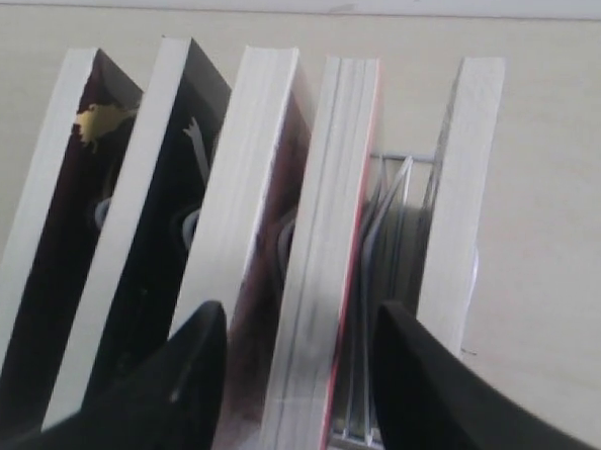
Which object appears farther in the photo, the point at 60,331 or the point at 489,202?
the point at 489,202

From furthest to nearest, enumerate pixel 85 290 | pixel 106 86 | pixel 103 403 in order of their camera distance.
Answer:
pixel 106 86 → pixel 85 290 → pixel 103 403

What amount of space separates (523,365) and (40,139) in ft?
0.936

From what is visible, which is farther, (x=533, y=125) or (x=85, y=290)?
(x=533, y=125)

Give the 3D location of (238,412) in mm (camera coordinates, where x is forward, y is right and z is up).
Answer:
(152, -19, -56)

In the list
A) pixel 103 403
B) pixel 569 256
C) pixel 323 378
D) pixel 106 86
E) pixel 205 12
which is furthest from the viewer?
pixel 205 12

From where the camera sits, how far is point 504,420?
0.073 meters

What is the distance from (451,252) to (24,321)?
129 mm

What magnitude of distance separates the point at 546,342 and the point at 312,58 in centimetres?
25.4

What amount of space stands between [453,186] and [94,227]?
12.5 cm

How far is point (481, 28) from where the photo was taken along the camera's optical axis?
1.165ft

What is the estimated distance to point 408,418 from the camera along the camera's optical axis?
9.2cm

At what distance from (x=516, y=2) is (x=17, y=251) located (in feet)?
1.108

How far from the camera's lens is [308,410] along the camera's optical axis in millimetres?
127

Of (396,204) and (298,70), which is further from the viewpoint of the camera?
(396,204)

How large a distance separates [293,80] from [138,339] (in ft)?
0.317

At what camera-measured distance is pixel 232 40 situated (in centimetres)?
39.8

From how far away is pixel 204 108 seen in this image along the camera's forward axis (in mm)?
177

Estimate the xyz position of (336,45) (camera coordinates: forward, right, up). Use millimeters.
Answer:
(377, 27, 138)

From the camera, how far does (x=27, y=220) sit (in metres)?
0.160

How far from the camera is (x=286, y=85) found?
0.489 ft

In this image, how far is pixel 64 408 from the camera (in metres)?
0.143

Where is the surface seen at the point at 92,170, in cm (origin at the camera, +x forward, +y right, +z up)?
(17.5, -7.3, 1.9)
